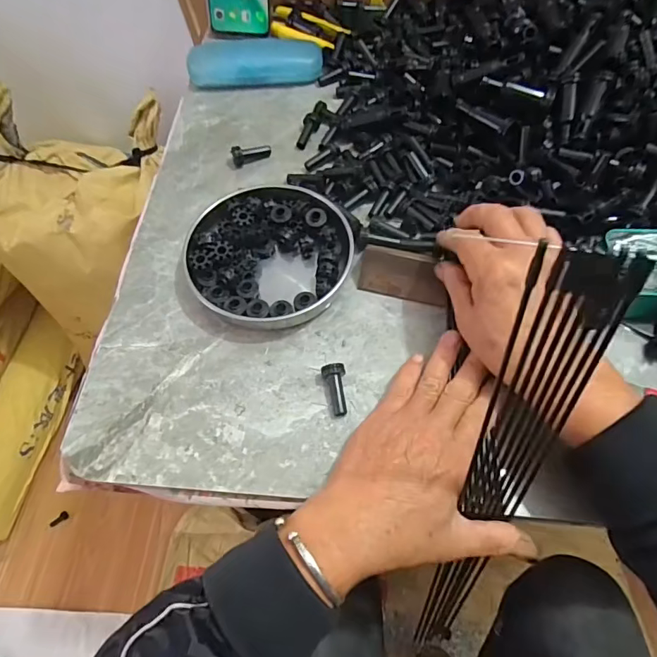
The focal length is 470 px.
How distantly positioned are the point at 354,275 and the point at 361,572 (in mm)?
237

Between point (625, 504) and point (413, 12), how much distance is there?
59.9cm

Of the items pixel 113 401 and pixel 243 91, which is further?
pixel 243 91

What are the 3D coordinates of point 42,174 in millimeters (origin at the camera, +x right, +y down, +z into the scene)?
(-478, -257, 780)

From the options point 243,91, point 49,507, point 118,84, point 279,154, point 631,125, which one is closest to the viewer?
point 631,125

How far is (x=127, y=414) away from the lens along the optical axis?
0.354 m

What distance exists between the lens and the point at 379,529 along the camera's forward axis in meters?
0.270

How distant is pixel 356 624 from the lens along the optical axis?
49.7cm

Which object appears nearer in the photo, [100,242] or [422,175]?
[422,175]

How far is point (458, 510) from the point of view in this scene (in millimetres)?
296

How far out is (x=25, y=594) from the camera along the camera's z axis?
1034 millimetres

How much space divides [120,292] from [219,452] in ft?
0.583

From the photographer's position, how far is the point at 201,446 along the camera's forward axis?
1.122ft

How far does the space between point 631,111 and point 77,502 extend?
123.6 centimetres

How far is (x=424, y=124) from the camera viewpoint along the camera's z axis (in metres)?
0.470

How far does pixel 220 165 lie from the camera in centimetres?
48.3

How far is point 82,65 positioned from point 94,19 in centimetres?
7.7

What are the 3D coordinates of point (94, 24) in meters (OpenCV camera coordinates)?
(-0.399, -0.518, 0.794)

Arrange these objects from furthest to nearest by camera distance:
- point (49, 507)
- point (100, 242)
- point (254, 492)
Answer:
point (49, 507) → point (100, 242) → point (254, 492)

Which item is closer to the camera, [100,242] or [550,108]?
[550,108]

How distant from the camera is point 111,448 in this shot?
34.2 cm

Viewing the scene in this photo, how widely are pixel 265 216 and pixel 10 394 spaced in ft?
3.340

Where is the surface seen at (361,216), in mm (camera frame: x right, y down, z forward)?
(32, -107, 446)
